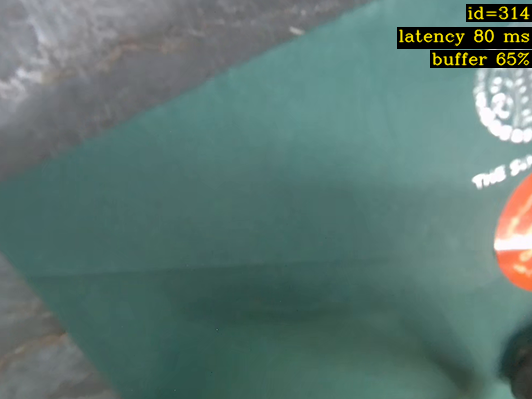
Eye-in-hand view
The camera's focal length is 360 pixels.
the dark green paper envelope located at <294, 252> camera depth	8 centimetres
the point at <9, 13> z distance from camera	9 centimetres
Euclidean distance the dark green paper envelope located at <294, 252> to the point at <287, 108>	3 centimetres
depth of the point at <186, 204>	8 centimetres
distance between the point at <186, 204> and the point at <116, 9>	5 centimetres
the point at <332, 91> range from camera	8 centimetres
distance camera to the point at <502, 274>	8 centimetres
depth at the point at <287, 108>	8 centimetres
